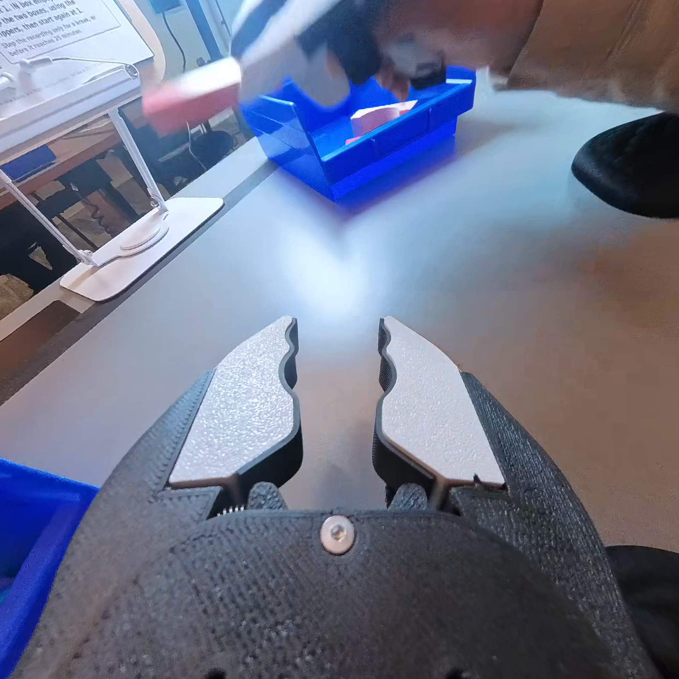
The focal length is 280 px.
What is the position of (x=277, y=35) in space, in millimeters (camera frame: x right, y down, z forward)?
(-34, -168, 158)

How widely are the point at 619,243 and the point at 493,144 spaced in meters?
0.206

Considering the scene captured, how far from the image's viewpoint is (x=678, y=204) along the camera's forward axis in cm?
19.3

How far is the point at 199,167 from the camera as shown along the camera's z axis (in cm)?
194.0

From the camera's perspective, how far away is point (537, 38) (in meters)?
0.165

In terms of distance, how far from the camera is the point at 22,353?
32.3 cm

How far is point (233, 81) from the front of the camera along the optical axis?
0.186 metres

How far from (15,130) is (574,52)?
0.447 m

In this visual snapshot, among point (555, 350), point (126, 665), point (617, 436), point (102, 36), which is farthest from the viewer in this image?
point (102, 36)

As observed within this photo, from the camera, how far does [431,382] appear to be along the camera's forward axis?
3.51 inches

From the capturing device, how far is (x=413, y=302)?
0.708ft

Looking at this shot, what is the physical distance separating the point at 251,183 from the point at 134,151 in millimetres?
154

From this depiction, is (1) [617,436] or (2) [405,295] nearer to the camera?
(1) [617,436]

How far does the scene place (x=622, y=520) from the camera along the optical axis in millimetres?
116

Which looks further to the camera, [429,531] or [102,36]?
[102,36]

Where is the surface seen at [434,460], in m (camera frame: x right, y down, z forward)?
(0.022, 0.028, 0.066)

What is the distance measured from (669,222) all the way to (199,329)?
37.2 centimetres
